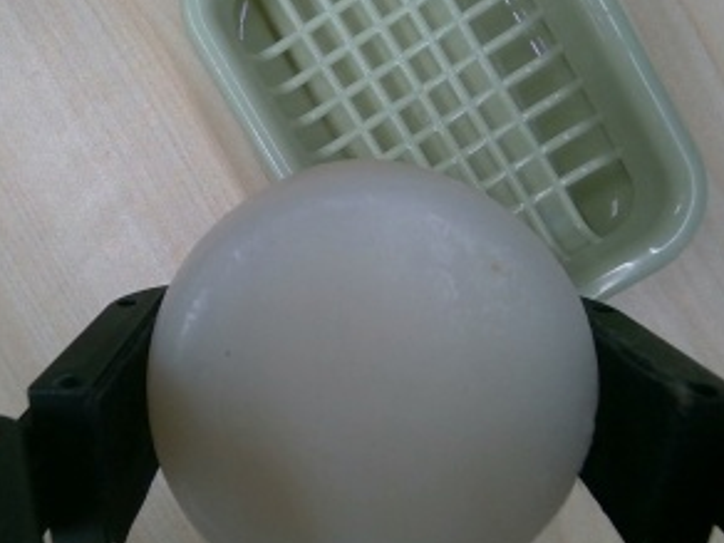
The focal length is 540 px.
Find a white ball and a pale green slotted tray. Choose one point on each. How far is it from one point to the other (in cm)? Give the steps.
White ball: pixel (373, 373), depth ≈ 7.1 cm
Pale green slotted tray: pixel (479, 80), depth ≈ 13.9 cm
Offset across the image ≈ 7.4 cm
Depth offset = 13.9 − 7.1 = 6.8 cm
Distance = √(offset across the image² + depth offset²) = √(7.4² + 6.8²) = 10.0 cm
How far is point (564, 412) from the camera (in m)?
0.075
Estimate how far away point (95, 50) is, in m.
0.159
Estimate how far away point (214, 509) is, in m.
0.078
